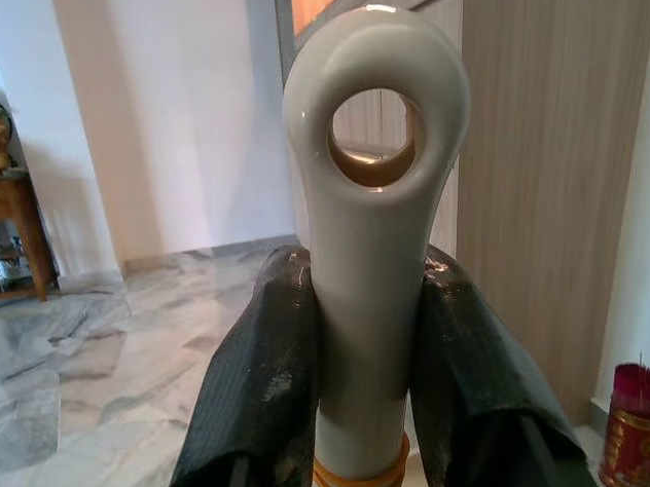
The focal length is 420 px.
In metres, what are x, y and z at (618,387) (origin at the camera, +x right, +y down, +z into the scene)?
(0.606, 0.298, 0.850)

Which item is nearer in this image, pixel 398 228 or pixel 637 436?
pixel 398 228

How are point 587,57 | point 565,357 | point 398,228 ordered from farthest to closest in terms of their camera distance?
point 565,357, point 587,57, point 398,228

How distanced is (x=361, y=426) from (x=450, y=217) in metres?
0.796

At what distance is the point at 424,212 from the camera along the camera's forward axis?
66 mm

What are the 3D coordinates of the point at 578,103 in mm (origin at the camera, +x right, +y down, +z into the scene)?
(503, -279, 816)

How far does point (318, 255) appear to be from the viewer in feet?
0.232

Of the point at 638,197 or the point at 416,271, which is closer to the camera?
the point at 416,271

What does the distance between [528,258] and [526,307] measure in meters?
0.119

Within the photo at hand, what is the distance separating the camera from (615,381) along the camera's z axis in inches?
33.85

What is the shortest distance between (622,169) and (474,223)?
36.8cm

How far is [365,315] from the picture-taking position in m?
0.070

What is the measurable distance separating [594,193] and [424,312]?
0.988 meters

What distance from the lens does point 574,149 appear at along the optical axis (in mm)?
836

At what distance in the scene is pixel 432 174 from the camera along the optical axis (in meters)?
0.063

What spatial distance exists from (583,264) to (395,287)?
1.031 metres

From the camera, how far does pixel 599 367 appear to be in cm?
104.1

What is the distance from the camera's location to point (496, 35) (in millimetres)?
750

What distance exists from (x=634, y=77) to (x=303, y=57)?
3.432ft

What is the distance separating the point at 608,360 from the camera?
1.012 meters

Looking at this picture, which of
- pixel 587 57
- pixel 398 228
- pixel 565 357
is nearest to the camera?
pixel 398 228

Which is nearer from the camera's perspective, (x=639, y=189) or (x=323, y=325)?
(x=323, y=325)

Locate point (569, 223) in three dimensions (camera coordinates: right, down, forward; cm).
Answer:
(52.3, -4.3, 88.3)
